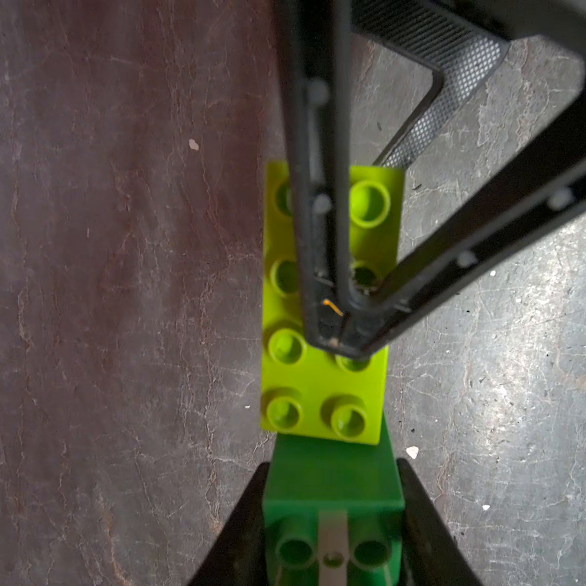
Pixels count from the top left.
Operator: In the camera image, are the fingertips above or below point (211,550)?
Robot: above
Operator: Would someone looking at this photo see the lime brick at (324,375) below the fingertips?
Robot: no
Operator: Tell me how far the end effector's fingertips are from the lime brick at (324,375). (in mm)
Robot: approx. 34 millimetres
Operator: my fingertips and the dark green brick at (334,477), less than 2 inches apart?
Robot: yes
